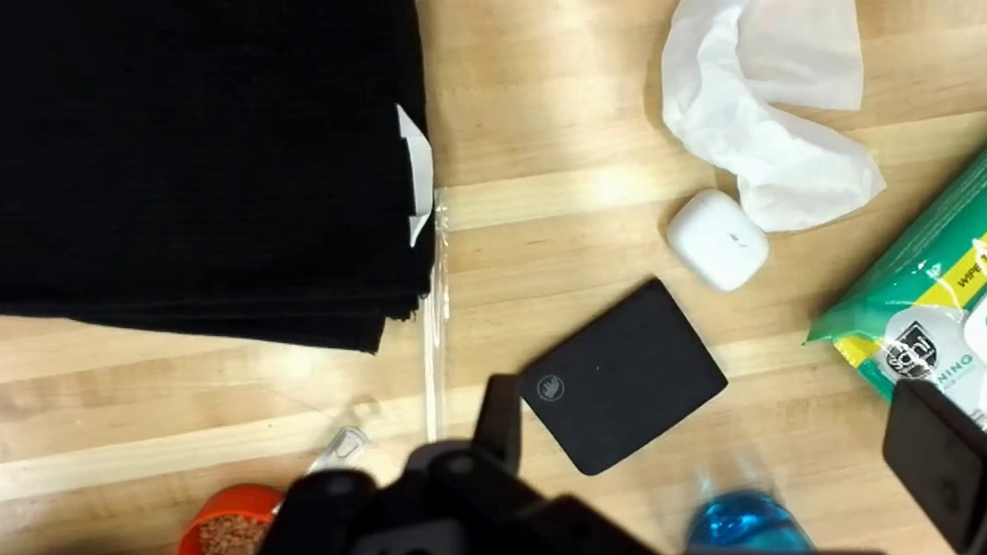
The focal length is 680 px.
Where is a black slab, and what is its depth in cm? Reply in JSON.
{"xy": [630, 380], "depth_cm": 45.2}
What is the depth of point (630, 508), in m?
0.503
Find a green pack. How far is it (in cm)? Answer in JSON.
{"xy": [980, 245], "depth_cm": 41.3}
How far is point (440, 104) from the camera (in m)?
0.398
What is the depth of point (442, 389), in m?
0.454
